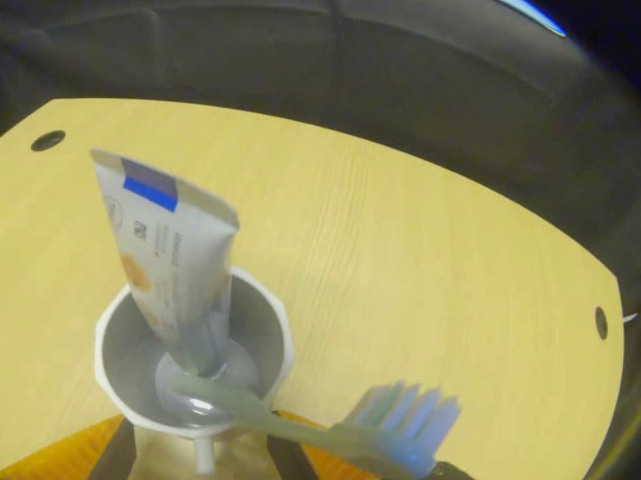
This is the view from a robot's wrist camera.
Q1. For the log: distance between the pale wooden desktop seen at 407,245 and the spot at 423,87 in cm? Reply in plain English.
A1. Taking depth into account, the pale wooden desktop seen at 407,245 and the spot at 423,87 are 26.0 cm apart.

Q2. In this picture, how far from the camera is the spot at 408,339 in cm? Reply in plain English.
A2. Looking through the camera, the spot at 408,339 is about 24.8 cm away.

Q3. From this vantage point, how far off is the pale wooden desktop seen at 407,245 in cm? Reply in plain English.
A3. The z-distance from the camera to the pale wooden desktop seen at 407,245 is 31.7 cm.

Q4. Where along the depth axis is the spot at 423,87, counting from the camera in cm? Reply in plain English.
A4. In this image, the depth of the spot at 423,87 is roughly 38.7 cm.

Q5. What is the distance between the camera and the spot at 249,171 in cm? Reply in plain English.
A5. The camera sees the spot at 249,171 at a depth of 33.2 cm.

